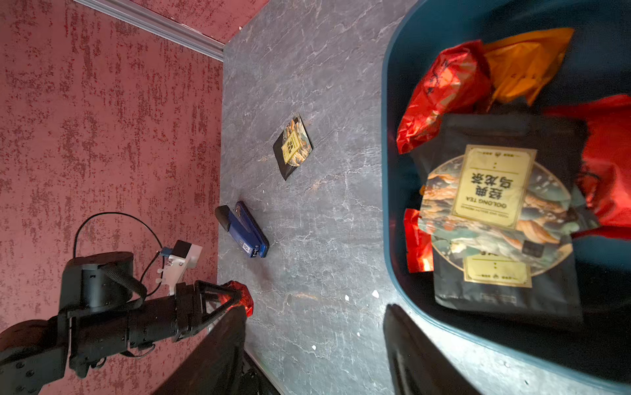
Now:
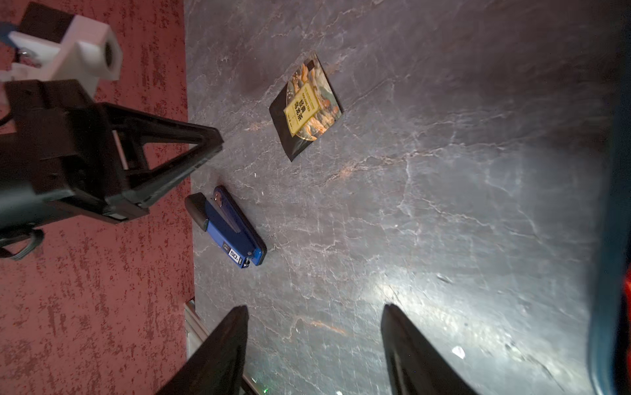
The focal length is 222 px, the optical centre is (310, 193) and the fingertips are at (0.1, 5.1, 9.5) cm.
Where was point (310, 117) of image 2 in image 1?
[295, 151]
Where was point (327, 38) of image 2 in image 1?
[304, 105]
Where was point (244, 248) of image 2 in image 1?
[253, 243]
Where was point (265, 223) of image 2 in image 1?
[269, 226]
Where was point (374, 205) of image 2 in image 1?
[330, 205]
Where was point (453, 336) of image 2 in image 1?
[372, 284]
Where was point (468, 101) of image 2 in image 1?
[370, 142]
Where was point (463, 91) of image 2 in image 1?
[368, 136]
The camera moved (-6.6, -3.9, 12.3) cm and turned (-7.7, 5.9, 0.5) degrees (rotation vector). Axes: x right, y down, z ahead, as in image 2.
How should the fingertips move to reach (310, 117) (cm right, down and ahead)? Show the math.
Match in image 1: (295, 151)
Lens distortion: small
With the camera's turn undone = (295, 151) rotated by (7.7, -5.9, -0.5) degrees = (270, 119)
Shift in x = 270 - 310 = -40 px
Pixels from centre = 270 - 310 = -40 px
Depth = (focal length * move right - pixels from centre * move ahead) / shift = (222 * (-6.6) - (-40) * 12.3) / (-40) = (-1465.2 - (-492)) / (-40) = -973.2 / (-40) = 24.3 cm
Right of the camera ~ -0.1 cm
Down from the camera ~ -7.8 cm
Offset = (right, down, depth) - fingertips = (-0.1, -7.8, 24.3) - (0.1, 5.1, 9.5) = (-0.2, -12.9, 14.8) cm
Is that point where the fingertips would close? no
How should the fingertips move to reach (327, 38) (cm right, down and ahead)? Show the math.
Match in image 1: (304, 105)
Lens distortion: small
With the camera's turn undone = (304, 105) rotated by (7.7, -5.9, -0.5) degrees = (279, 67)
Shift in x = 279 - 327 = -48 px
Pixels from centre = 279 - 310 = -31 px
Depth = (focal length * move right - pixels from centre * move ahead) / shift = (222 * (-6.6) - (-31) * 12.3) / (-48) = (-1465.2 - (-381.3)) / (-48) = -1083.9 / (-48) = 22.6 cm
Right of the camera ~ 1.7 cm
Down from the camera ~ -14.7 cm
Offset = (right, down, depth) - fingertips = (1.7, -14.7, 22.6) - (0.1, 5.1, 9.5) = (1.6, -19.8, 13.1) cm
Is that point where the fingertips would close? no
